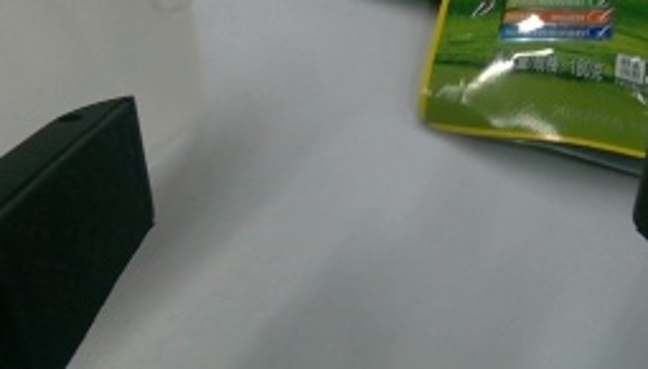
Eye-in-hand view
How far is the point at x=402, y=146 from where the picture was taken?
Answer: The camera is 17.7cm from the point at x=402, y=146.
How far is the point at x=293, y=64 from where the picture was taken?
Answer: The camera is 19.5cm from the point at x=293, y=64.
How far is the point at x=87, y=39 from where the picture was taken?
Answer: The camera is 12.2cm from the point at x=87, y=39.
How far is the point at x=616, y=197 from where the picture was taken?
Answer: The camera is 16.5cm from the point at x=616, y=197.
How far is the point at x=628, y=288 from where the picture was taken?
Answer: The camera is 15.1cm from the point at x=628, y=288.
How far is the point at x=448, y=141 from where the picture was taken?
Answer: The camera is 17.7cm from the point at x=448, y=141.
